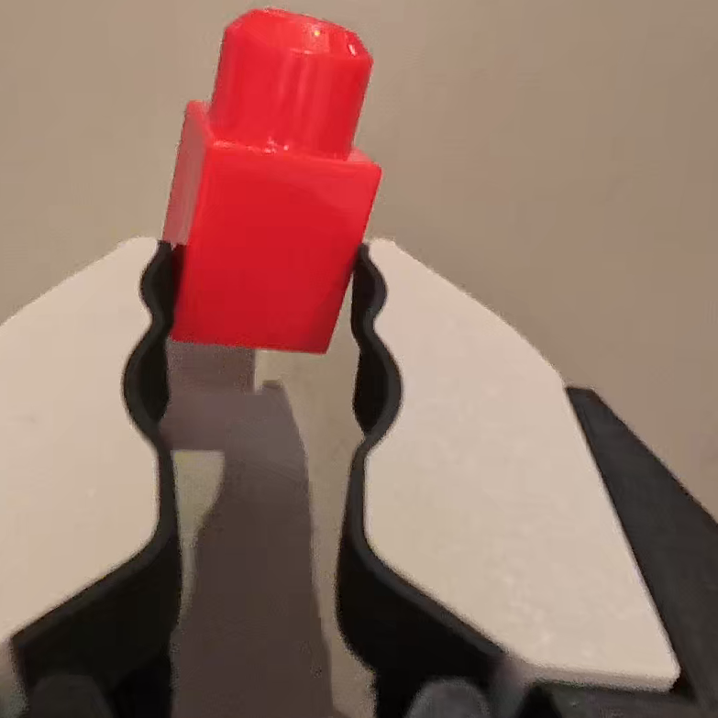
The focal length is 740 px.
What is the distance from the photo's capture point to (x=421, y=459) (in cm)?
8.5

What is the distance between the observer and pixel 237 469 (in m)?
0.178

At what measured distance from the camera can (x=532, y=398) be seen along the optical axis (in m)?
0.096

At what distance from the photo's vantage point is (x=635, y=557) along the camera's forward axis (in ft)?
0.256

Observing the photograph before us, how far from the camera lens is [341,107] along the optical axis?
0.121m

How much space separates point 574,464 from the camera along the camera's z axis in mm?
87
